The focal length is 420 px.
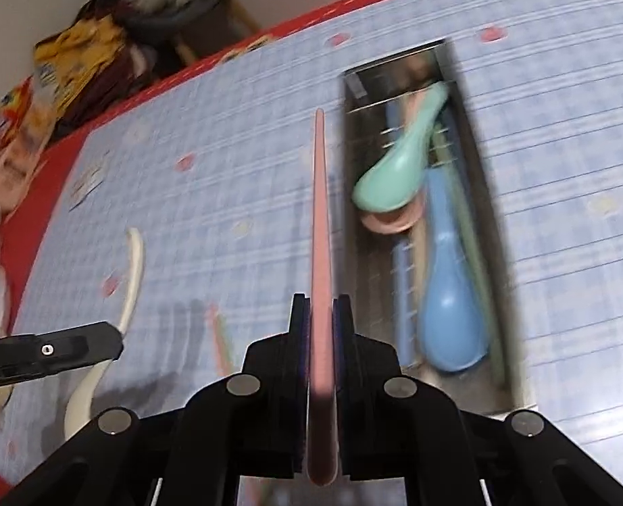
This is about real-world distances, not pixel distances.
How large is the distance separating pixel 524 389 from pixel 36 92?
41.76 inches

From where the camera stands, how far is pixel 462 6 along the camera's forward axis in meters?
0.364

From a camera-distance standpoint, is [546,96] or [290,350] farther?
[546,96]

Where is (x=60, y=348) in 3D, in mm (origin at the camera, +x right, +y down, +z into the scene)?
(-122, 51, 174)

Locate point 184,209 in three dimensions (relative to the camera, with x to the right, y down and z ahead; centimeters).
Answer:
(-13.0, -4.2, 41.1)

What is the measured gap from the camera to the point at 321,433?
3.66 inches

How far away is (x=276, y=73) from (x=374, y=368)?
0.438 metres

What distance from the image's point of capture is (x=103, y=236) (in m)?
0.467

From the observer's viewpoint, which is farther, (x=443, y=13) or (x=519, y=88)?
(x=443, y=13)

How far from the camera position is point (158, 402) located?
12.28 inches

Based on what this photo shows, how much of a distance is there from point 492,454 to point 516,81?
0.314 metres

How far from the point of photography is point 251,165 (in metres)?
0.392

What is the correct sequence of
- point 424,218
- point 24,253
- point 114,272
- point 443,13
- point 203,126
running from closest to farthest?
point 424,218
point 443,13
point 114,272
point 203,126
point 24,253

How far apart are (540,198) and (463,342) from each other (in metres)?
0.111

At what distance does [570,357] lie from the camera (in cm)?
19.3

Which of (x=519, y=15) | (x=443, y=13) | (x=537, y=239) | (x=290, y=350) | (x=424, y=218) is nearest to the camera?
(x=290, y=350)

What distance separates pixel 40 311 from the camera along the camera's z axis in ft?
1.538

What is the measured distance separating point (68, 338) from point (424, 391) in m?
0.174

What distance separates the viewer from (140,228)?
437mm

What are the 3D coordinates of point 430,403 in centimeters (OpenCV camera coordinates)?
(2.3, 3.0, 7.7)

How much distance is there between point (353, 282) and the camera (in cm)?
28.2

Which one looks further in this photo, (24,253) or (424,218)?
(24,253)

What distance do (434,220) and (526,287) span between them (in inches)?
2.83
